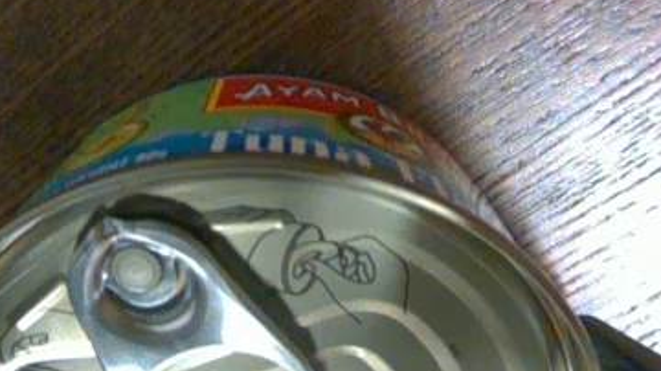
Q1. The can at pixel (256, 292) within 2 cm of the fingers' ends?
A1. No.

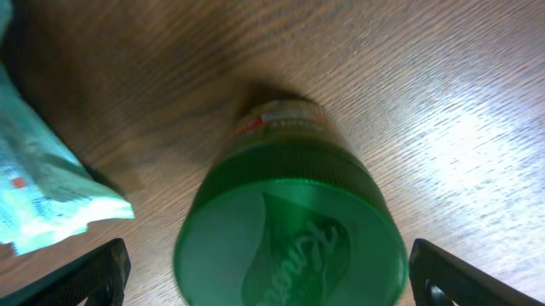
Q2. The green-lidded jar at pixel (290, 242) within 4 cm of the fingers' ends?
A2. Yes.

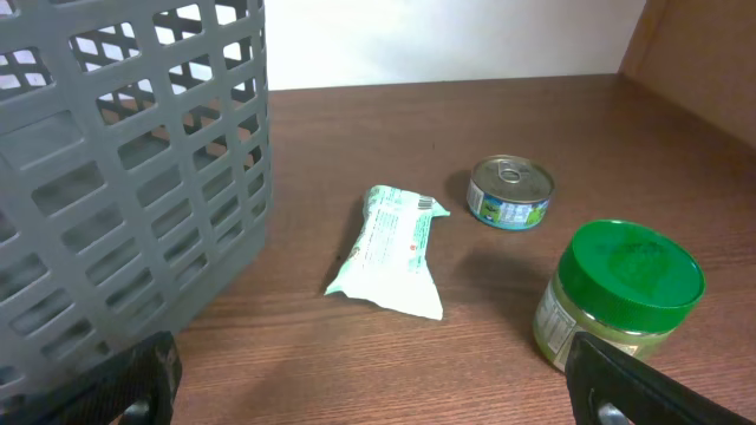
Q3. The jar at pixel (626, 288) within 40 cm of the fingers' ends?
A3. Yes.

